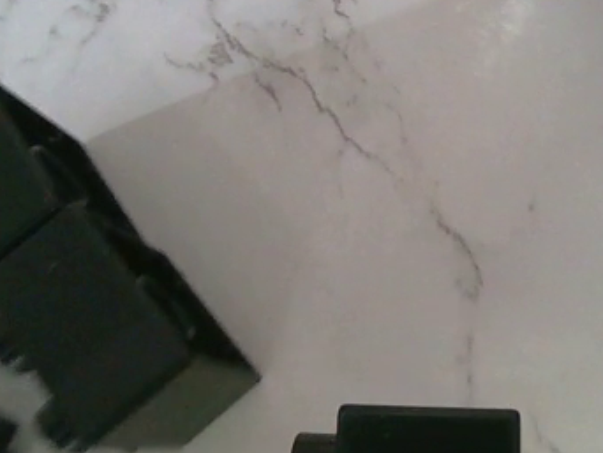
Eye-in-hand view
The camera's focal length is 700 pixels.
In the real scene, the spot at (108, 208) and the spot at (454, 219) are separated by 6.3 cm, point to point.
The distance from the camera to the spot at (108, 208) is 13.2 cm.
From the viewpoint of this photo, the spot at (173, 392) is 10.0 cm away.
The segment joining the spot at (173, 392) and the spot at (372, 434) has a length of 4.0 cm.
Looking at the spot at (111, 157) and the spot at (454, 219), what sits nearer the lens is the spot at (454, 219).
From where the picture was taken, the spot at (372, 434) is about 6.9 cm away.
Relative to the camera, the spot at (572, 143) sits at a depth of 12.2 cm.
